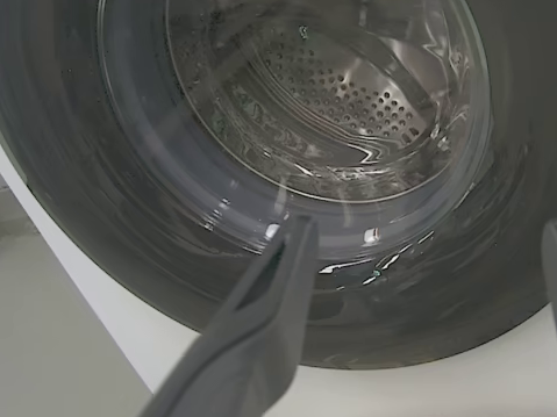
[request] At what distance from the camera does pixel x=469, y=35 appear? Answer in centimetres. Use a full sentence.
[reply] Seen from the camera, pixel x=469, y=35 lies at a depth of 36.0cm.
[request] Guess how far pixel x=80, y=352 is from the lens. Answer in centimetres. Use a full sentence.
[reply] In this image, the depth of pixel x=80, y=352 is roughly 120.1cm.
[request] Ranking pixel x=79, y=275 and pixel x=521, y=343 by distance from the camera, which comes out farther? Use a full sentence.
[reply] Of the two, pixel x=79, y=275 and pixel x=521, y=343, the farther is pixel x=79, y=275.
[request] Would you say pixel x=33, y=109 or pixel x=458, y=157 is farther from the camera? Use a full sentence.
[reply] Between pixel x=33, y=109 and pixel x=458, y=157, the more distant from the lens is pixel x=33, y=109.
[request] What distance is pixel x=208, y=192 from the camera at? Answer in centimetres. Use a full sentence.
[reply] Measured from the camera, pixel x=208, y=192 is 53.8cm away.
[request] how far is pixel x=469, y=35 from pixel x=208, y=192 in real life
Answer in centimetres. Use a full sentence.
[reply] The estimated distance from pixel x=469, y=35 to pixel x=208, y=192 is 27.5cm.
